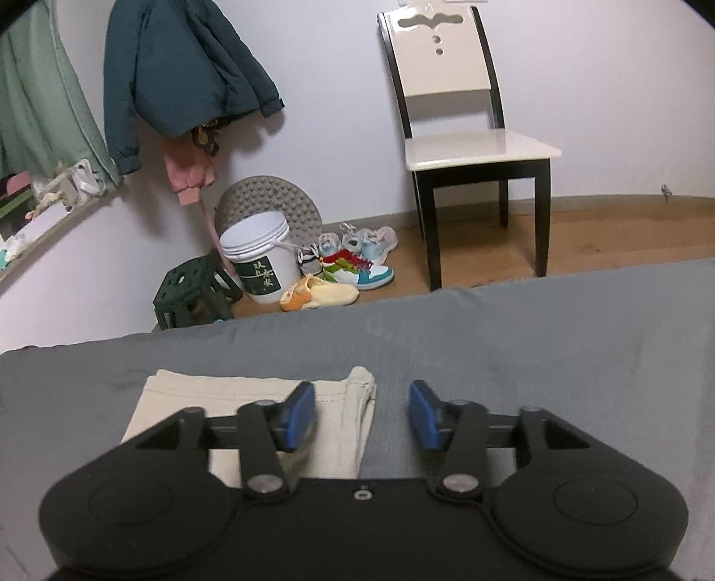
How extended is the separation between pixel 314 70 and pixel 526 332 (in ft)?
4.174

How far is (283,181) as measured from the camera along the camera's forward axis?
1300 mm

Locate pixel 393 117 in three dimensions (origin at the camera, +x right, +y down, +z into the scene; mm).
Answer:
(119, -737, 1124)

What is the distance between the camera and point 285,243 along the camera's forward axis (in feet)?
3.581

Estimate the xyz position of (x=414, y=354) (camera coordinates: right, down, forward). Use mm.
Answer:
(29, 25, 187)

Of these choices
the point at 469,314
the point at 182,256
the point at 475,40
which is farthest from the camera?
the point at 182,256

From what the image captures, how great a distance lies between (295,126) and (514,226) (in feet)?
3.181

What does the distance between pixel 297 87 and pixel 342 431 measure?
131.4 centimetres

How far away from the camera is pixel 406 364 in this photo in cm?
18.2

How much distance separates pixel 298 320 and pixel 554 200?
1.419m

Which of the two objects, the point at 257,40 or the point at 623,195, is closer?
the point at 257,40

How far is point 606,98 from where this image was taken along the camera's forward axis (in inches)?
35.99

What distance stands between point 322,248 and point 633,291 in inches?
44.32

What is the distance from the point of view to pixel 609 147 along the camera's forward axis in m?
1.044

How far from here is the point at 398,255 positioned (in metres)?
1.250

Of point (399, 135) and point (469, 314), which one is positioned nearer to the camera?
point (469, 314)

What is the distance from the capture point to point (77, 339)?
71.5 centimetres

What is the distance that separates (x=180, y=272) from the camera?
1.050 metres

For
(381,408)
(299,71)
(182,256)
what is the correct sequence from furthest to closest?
1. (182,256)
2. (299,71)
3. (381,408)

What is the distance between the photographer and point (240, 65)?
0.871 metres

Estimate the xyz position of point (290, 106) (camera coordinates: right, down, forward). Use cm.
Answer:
(-28.1, -79.4, 110.6)

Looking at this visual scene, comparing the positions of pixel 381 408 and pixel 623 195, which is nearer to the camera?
pixel 381 408

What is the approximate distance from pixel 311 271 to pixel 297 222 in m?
0.302
